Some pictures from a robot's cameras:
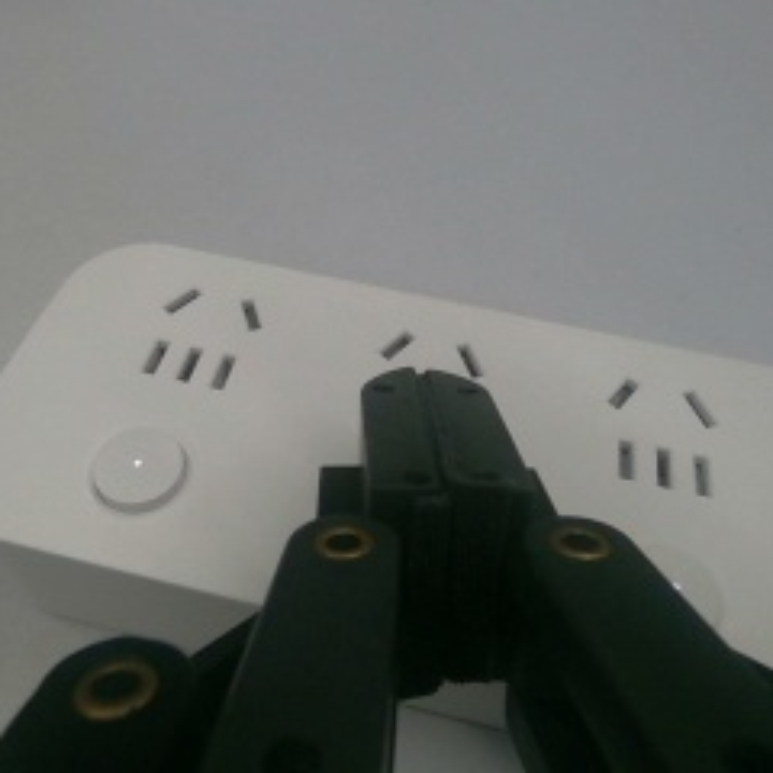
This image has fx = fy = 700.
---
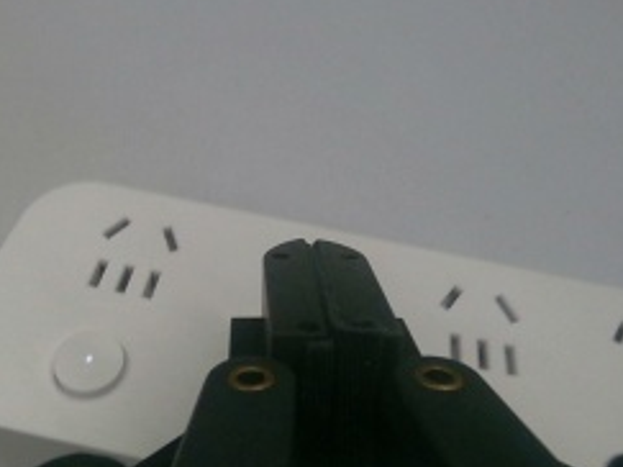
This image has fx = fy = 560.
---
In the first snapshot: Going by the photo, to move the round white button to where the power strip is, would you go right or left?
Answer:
right
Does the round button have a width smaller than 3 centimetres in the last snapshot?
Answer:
yep
